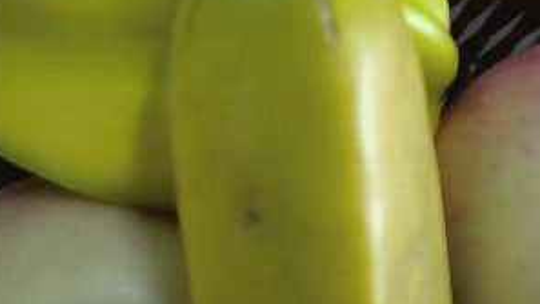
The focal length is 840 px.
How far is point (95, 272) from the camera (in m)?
0.140
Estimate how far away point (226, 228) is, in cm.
11.5
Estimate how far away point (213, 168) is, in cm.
11.5
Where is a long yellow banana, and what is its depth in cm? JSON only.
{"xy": [306, 168], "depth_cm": 10.5}
